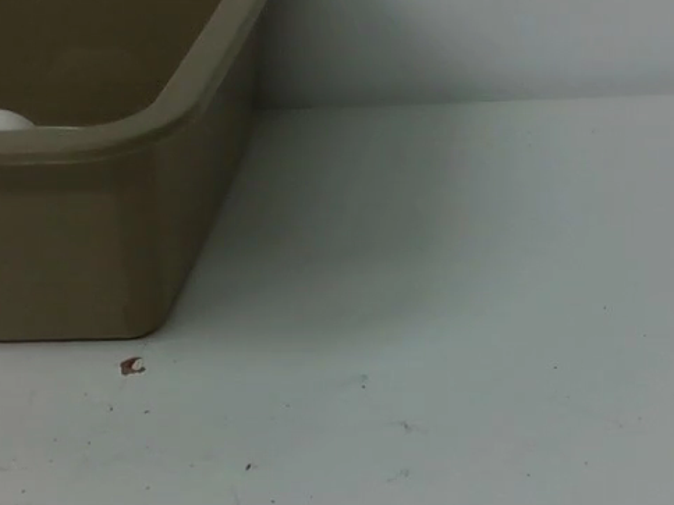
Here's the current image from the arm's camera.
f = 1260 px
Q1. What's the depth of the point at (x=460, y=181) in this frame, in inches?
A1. That's 20.8 in.

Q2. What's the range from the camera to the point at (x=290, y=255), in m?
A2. 0.491 m from the camera.

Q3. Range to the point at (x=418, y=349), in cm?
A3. It's about 42.7 cm away.

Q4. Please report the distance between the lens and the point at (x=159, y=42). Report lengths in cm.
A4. Roughly 58.3 cm from the viewpoint.

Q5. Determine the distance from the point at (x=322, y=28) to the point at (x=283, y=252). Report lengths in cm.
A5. My estimate is 14.3 cm.

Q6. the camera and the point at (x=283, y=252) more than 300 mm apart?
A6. Yes.

